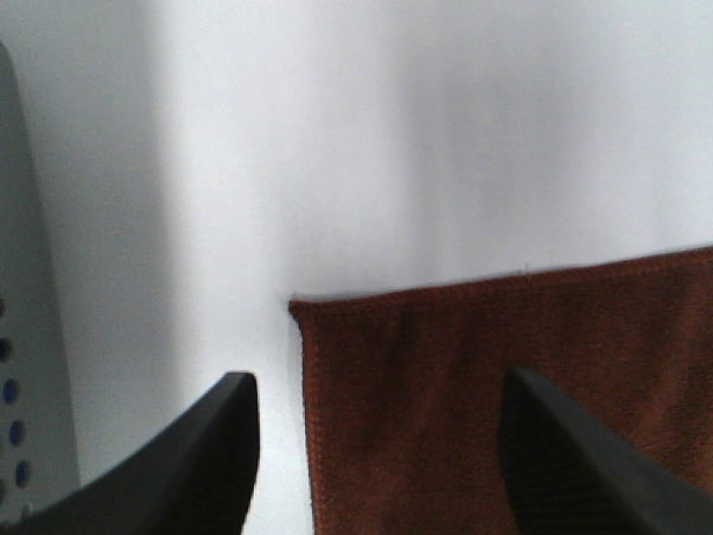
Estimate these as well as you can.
Distance between end-effector fingertips and the brown towel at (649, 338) (mm)? Number only.
100

